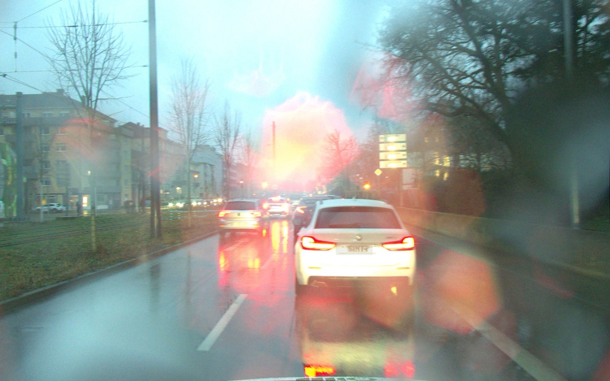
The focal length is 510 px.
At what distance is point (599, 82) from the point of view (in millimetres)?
12559

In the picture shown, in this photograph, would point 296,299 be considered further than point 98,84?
No

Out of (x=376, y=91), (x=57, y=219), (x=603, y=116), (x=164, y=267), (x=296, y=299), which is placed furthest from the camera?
(x=57, y=219)

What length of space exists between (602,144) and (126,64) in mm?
11795

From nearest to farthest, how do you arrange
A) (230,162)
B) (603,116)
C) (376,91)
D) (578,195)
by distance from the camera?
(578,195)
(603,116)
(376,91)
(230,162)

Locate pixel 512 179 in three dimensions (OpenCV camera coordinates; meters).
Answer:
(6.88, -0.24, 17.43)

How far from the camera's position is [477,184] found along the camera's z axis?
19.2 metres

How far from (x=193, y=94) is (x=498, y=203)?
45.2ft

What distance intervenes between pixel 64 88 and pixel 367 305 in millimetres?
9611

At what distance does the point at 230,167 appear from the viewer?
33375 mm

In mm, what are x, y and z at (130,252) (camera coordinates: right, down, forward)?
(-4703, 1621, 13405)

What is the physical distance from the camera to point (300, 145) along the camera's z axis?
7.12 meters

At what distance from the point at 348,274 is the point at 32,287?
4922mm

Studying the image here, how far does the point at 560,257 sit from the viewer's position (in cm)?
1030

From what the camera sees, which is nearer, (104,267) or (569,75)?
(104,267)

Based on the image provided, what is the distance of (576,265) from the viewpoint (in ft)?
31.7

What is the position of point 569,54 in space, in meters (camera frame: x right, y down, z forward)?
(5.57, -2.72, 11.03)

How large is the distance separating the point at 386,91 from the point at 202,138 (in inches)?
452

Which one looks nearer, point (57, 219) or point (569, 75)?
point (569, 75)

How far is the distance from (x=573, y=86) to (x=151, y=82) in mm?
13281

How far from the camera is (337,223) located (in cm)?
717

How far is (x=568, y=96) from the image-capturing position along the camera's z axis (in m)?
13.1

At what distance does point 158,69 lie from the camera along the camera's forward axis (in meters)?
18.2
